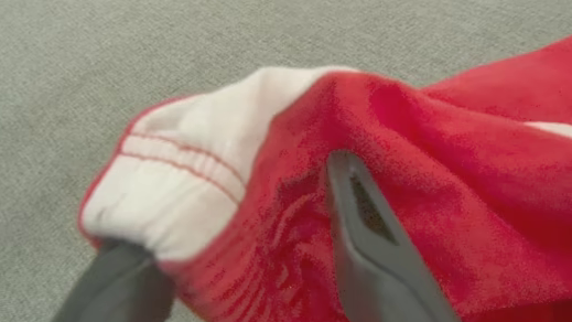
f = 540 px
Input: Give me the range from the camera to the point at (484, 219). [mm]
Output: 114 millimetres
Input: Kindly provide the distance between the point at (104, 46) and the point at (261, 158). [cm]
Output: 23.0 centimetres
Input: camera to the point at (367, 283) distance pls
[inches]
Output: 3.1 inches
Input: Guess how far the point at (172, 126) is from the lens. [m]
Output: 0.101 metres
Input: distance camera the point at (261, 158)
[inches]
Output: 4.0 inches
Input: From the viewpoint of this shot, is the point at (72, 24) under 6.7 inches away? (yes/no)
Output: no
